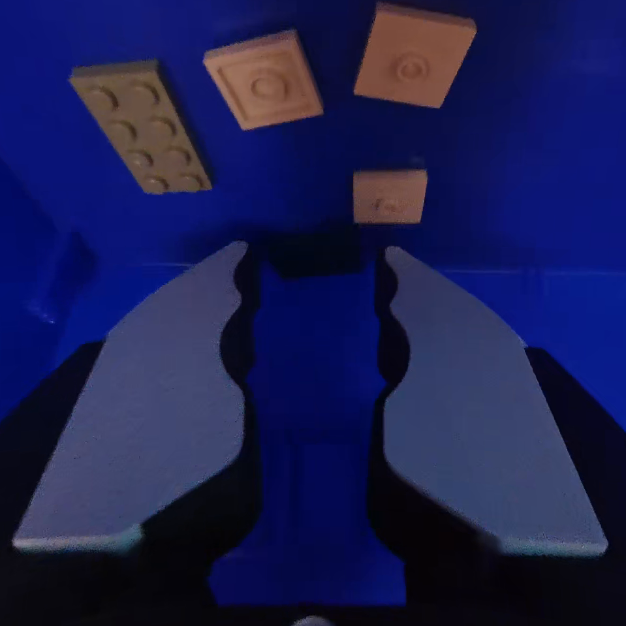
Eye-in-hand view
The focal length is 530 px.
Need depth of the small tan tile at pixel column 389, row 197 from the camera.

11.8 cm

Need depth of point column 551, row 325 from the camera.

14.4 cm

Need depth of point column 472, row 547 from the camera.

6.5 cm

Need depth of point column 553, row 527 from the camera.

6.5 cm

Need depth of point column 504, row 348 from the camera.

9.3 cm

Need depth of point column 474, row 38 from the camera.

8.3 cm

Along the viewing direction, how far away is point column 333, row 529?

12.8 cm

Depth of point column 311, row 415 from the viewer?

13.8 cm

